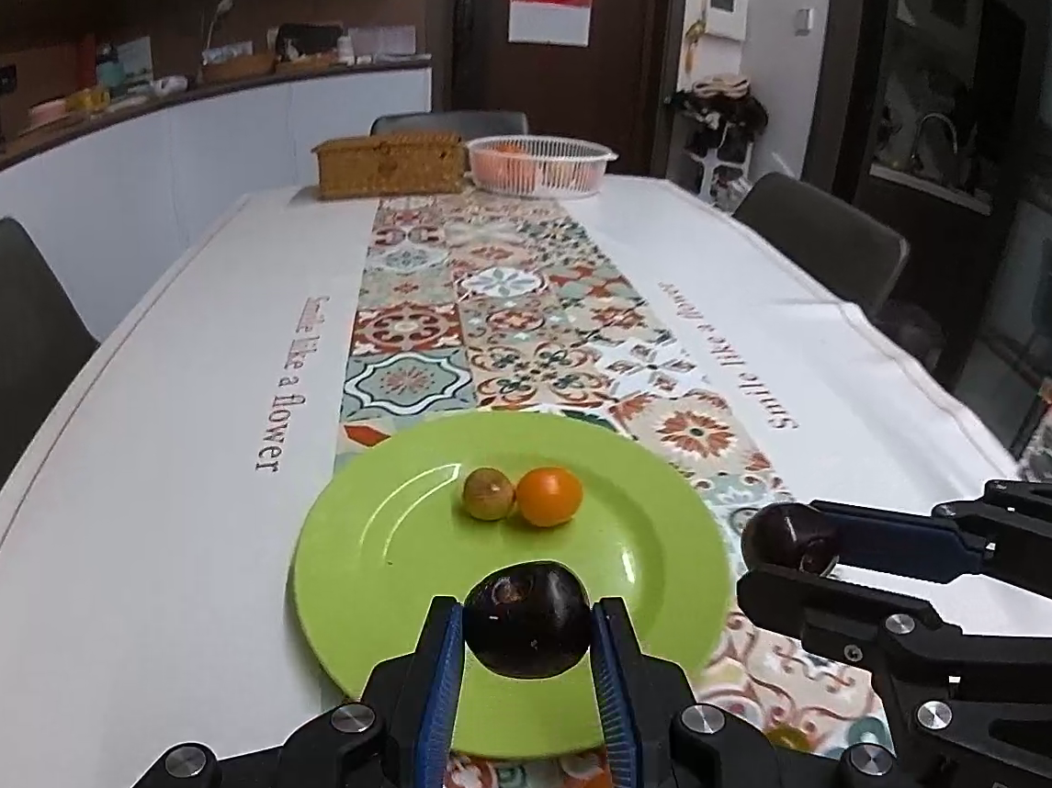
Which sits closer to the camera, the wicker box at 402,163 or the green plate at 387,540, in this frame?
green plate
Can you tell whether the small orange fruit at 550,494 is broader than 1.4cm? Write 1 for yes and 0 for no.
1
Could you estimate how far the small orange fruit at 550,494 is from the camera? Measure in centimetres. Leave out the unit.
29.1
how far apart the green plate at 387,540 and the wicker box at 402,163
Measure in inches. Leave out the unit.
30.2
